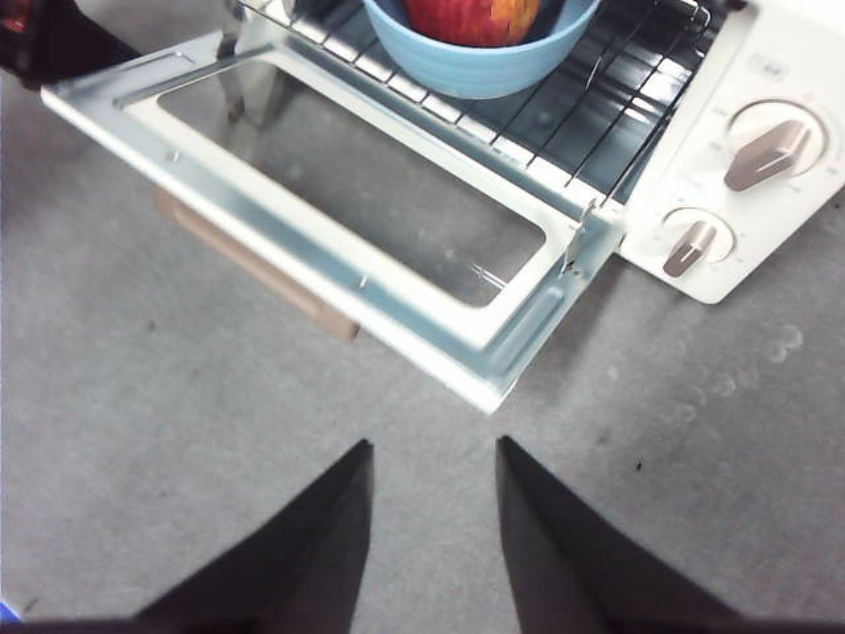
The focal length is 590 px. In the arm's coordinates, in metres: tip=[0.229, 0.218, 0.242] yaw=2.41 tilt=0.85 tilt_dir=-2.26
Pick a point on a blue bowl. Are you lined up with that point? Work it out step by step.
Blue bowl: pixel (474, 66)
Going straight down, the gripper lands at: (448, 562)
Offset right in the image ≈ 0.014 m
Offset up in the image ≈ 0.190 m
Image right, in the arm's axes = (cos(yaw), sin(yaw)) = (cos(2.41), sin(2.41)) = (-0.744, 0.668)
Image up, in the arm's axes = (-sin(yaw), cos(yaw)) = (-0.668, -0.744)
Move = offset right × image right + offset up × image up = 0.014 × (-0.744, 0.668) + 0.190 × (-0.668, -0.744) = (-0.137, -0.132) m
Target = tip + move = (0.229, 0.218) + (-0.137, -0.132) = (0.092, 0.086) m
Length of the move = √((-0.137)² + (-0.132)²) = 0.190 m
Lined up (within 0.02 m)? 0.190 ≥ 0.02, so no
